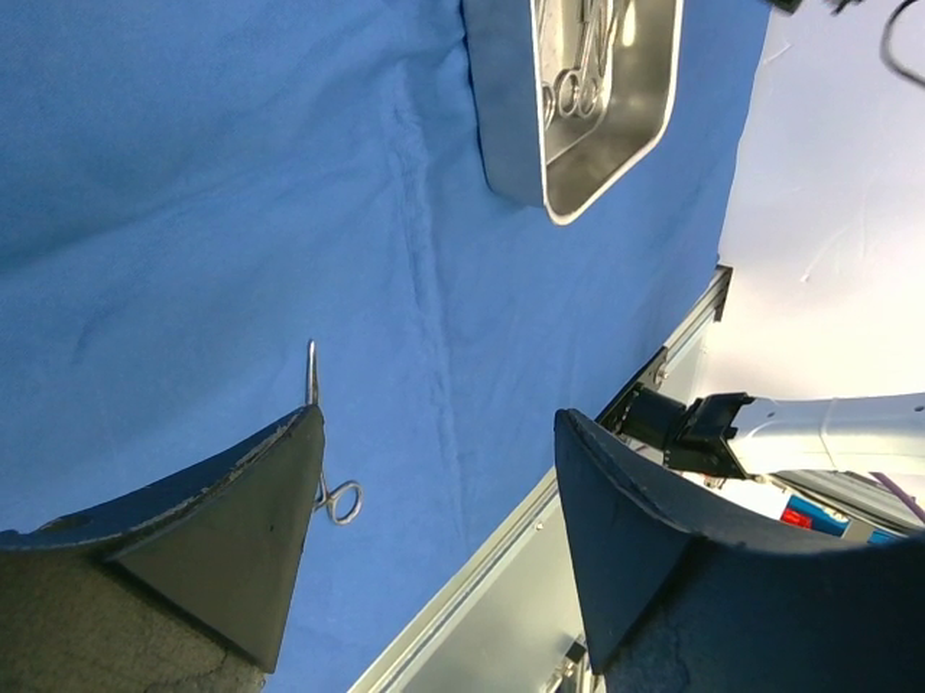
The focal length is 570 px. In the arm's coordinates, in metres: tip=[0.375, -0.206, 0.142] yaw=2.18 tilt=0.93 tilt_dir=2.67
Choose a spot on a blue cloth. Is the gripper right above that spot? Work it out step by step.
Blue cloth: pixel (242, 179)
Where the gripper would land: (209, 297)
Error right in the picture ≈ 0.020 m
Error up in the picture ≈ 0.042 m
Picture right, in the arm's axes = (cos(yaw), sin(yaw)) = (cos(2.18), sin(2.18)) = (-0.572, 0.820)
Picture up, in the arm's axes = (-sin(yaw), cos(yaw)) = (-0.820, -0.572)
Move = error right × picture right + error up × picture up = 0.020 × (-0.572, 0.820) + 0.042 × (-0.820, -0.572) = (-0.046, -0.008) m
Goal = tip + move = (0.375, -0.206) + (-0.046, -0.008) = (0.329, -0.214) m
Length of the move = √((-0.046)² + (-0.008)²) = 0.047 m
Lined up (within 0.02 m)? 0.047 ≥ 0.02, so no
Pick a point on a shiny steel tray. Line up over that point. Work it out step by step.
Shiny steel tray: pixel (560, 130)
Where the gripper would land: (209, 297)
Error right in the picture ≈ 0.243 m
Error up in the picture ≈ 0.038 m
Picture right, in the arm's axes = (cos(yaw), sin(yaw)) = (cos(2.18), sin(2.18)) = (-0.572, 0.820)
Picture up, in the arm's axes = (-sin(yaw), cos(yaw)) = (-0.820, -0.572)
Move = error right × picture right + error up × picture up = 0.243 × (-0.572, 0.820) + 0.038 × (-0.820, -0.572) = (-0.170, 0.178) m
Goal = tip + move = (0.375, -0.206) + (-0.170, 0.178) = (0.205, -0.028) m
Length of the move = √((-0.170)² + 0.178²) = 0.246 m
Already lined up (within 0.02 m)? 0.246 ≥ 0.02, so no
